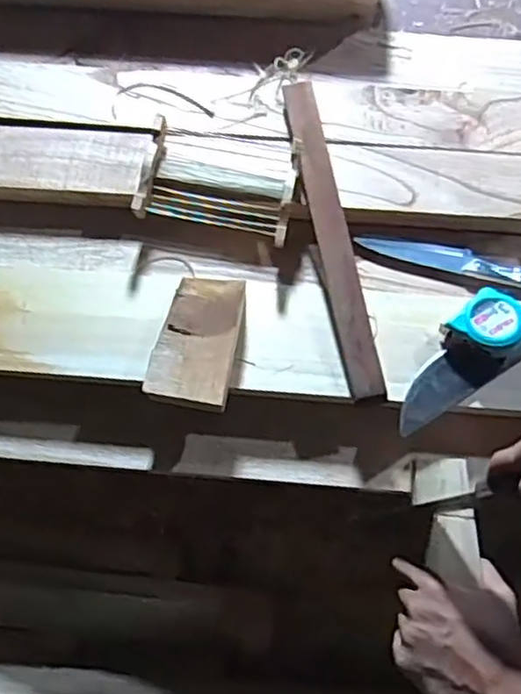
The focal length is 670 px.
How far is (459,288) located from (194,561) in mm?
484

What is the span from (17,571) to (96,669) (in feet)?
0.50

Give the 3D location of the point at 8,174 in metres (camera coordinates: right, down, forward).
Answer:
(-0.256, -0.177, 0.648)

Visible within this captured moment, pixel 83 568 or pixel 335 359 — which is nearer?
pixel 335 359

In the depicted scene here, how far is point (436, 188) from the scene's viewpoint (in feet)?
2.12

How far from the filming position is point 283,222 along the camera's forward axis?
621mm

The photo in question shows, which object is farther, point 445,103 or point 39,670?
point 39,670

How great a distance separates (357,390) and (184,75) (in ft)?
1.20

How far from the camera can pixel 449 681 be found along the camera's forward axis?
541 mm

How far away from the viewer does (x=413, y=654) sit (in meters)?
0.55

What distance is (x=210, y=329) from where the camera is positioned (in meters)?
0.59

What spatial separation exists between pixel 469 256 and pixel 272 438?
0.849ft

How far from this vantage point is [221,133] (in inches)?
26.04

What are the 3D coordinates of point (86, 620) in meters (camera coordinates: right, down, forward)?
(-0.208, 0.321, 0.809)

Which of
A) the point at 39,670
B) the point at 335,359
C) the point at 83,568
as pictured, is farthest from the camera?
the point at 83,568

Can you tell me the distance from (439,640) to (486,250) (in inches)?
14.02

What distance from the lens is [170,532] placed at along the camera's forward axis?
885 millimetres

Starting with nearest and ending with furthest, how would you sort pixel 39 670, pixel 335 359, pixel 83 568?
1. pixel 335 359
2. pixel 39 670
3. pixel 83 568

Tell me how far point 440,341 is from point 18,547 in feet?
1.90

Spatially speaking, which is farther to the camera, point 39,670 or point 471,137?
point 39,670

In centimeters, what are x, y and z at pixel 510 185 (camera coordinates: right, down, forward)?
(24.1, -15.9, 65.0)

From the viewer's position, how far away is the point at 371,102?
0.67 meters

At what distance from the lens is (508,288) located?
646 millimetres
